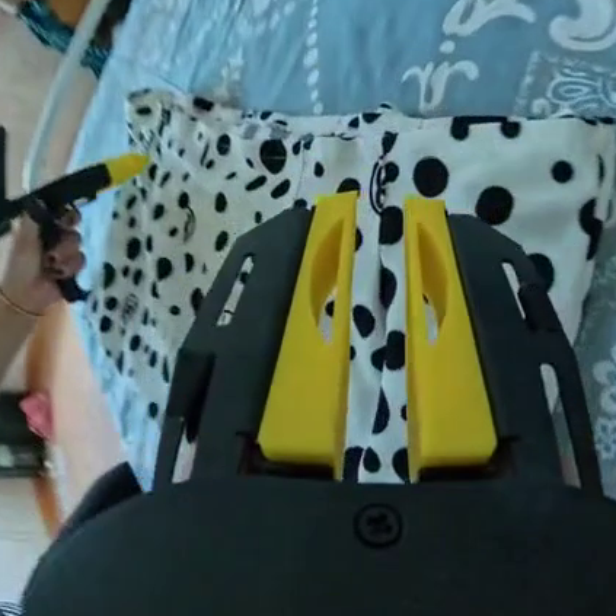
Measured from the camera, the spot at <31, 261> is 41.4 centimeters away.
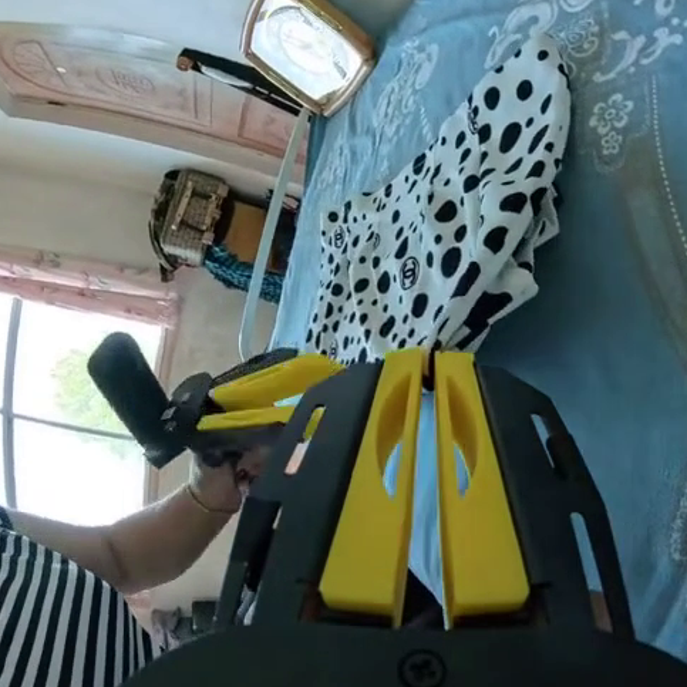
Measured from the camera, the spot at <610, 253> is 21.5 centimeters away.
